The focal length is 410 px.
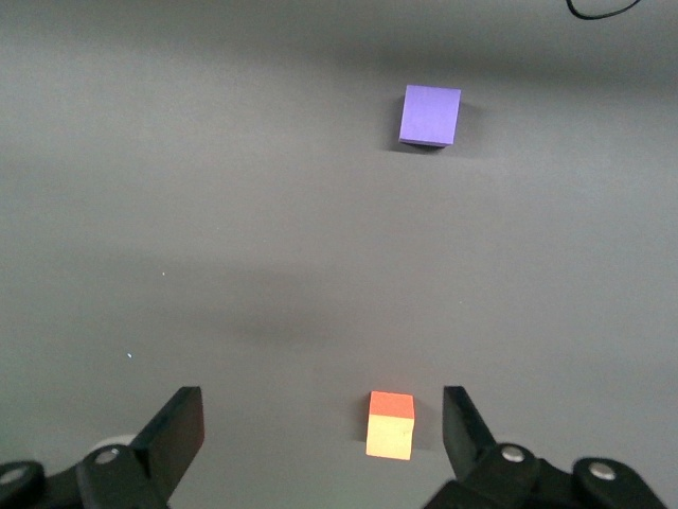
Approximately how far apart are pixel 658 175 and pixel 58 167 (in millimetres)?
807

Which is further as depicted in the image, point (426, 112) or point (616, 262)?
point (616, 262)

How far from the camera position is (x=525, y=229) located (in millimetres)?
528

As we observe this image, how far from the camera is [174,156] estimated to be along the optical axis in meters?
0.568

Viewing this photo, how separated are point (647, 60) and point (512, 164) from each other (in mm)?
187

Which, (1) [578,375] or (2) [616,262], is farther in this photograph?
(1) [578,375]

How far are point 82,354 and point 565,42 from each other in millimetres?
812

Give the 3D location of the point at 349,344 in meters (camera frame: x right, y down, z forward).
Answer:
(0.010, 0.126, 0.589)

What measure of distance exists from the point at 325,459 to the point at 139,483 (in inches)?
23.76

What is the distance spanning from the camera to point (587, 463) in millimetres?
102

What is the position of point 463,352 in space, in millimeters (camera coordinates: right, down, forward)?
(170, 134, 570)

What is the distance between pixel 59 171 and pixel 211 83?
266mm

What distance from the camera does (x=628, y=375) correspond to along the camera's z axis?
0.548m

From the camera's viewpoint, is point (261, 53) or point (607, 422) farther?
point (607, 422)

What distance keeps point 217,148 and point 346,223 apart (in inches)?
8.02

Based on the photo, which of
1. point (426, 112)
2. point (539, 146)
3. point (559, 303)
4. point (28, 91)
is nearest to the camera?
point (426, 112)

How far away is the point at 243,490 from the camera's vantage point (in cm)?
66.1

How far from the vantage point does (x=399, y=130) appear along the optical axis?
1.721ft

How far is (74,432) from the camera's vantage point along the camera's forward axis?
0.680 metres

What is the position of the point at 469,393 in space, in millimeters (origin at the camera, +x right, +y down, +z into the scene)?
(182, 196, 581)

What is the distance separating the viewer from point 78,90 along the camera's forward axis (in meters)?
0.567

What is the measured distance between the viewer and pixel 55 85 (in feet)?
1.867

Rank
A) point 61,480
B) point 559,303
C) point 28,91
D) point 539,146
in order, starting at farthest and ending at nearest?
point 28,91
point 559,303
point 539,146
point 61,480
